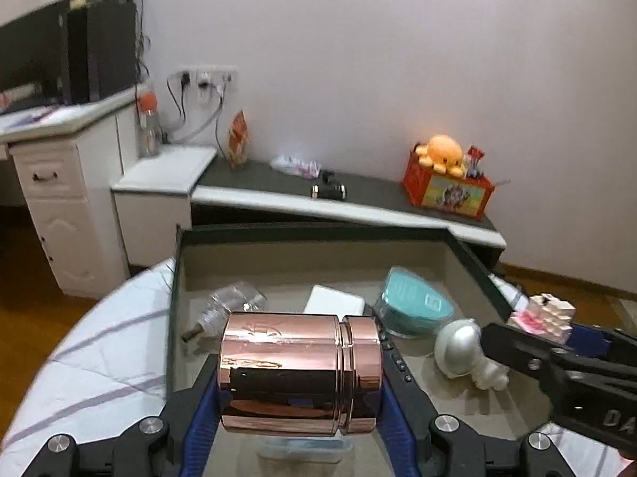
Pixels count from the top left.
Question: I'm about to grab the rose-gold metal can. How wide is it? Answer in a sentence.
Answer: The span of the rose-gold metal can from edge to edge is 0.050 m.

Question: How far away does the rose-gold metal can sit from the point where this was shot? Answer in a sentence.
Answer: Relative to the camera, the rose-gold metal can sits at a depth of 0.096 m.

